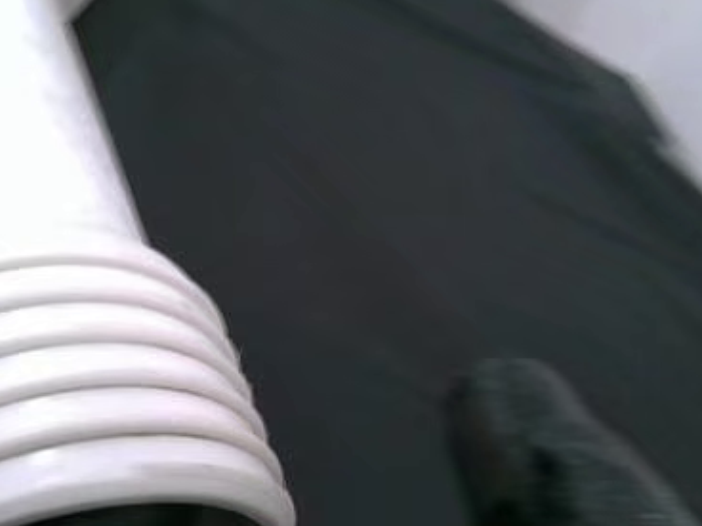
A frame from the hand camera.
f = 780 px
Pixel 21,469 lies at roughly 2.2 in from the camera.
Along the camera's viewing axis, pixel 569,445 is 3.0 in out.
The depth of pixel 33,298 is 2.7 in.
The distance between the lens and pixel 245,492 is 2.6 in.
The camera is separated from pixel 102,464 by 2.3 in.
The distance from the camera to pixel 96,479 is 2.3 in.
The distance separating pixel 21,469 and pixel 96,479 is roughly 0.2 in.
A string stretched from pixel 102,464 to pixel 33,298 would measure 0.7 in.
